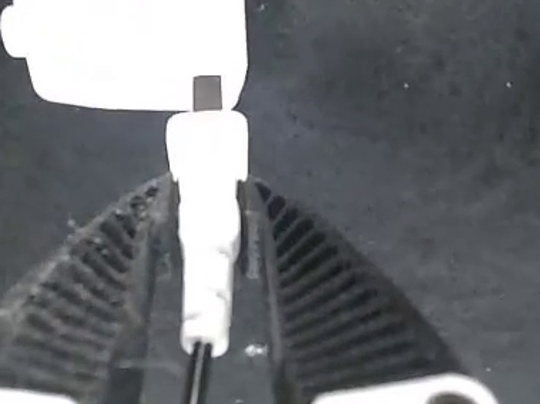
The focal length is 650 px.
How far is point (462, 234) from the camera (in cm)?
18.6
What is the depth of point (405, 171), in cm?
17.6
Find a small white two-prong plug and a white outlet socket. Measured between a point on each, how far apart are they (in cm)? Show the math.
Small white two-prong plug: pixel (208, 206), depth ≈ 12.1 cm
White outlet socket: pixel (133, 34), depth ≈ 13.9 cm
Offset in the image plane ≈ 3.9 cm
Depth offset = 13.9 - 12.1 = 1.8 cm
Total distance = √(offset in the image plane² + depth offset²) = √(3.9² + 1.8²) = 4.3 cm
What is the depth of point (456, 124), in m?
0.167
